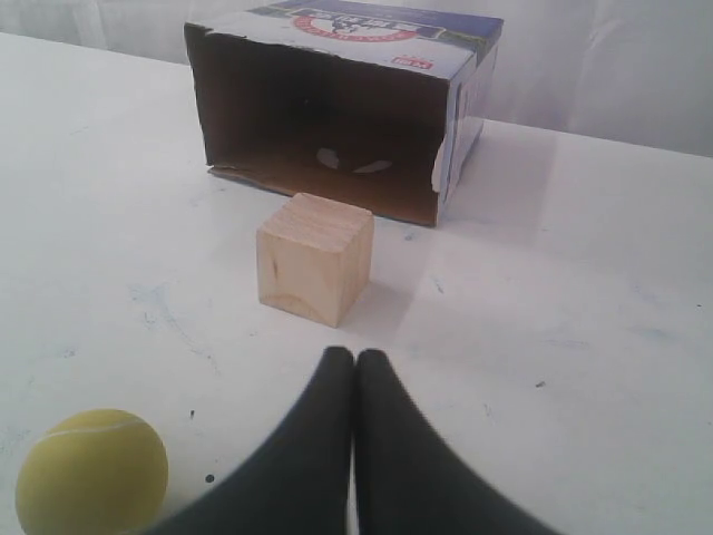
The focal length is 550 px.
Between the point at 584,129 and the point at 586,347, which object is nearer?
the point at 586,347

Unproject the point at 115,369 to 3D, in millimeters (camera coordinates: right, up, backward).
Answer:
(-141, -73, -325)

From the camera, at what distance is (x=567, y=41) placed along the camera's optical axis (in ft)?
2.208

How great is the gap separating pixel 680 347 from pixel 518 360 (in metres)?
0.113

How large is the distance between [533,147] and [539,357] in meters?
0.344

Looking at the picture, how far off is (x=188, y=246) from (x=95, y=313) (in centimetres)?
9.0

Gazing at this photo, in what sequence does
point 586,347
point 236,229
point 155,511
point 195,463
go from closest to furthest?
point 155,511 → point 195,463 → point 586,347 → point 236,229

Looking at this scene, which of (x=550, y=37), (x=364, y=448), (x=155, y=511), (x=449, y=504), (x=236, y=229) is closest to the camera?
(x=449, y=504)

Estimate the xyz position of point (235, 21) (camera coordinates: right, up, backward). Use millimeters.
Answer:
(-107, 200, -496)

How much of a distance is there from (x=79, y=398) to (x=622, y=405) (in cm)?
30.8

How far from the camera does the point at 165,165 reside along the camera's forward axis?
542mm

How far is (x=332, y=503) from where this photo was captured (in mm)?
66

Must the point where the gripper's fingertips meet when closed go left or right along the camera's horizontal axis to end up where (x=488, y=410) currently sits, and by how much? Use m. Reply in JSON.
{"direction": "right", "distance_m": 0.076}

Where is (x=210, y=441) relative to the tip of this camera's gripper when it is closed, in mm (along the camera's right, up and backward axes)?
(-75, -71, -168)

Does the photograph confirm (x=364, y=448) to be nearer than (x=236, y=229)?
Yes

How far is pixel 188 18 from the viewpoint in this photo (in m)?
0.836

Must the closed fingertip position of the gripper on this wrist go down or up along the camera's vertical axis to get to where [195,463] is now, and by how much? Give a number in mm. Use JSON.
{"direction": "down", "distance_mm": 78}

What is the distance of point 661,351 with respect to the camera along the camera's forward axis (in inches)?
14.24

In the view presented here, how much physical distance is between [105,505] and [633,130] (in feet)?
2.309

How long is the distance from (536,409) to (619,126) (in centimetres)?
51.2

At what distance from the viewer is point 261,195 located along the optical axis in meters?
0.503

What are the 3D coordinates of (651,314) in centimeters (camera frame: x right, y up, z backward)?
(20.9, -5.0, -39.1)

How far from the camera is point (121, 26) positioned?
0.881m

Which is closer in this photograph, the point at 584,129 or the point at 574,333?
the point at 574,333

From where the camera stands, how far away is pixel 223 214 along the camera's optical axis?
0.472 meters

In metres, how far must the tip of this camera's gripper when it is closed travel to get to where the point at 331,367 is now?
0.018

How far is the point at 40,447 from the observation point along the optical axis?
22.2 cm
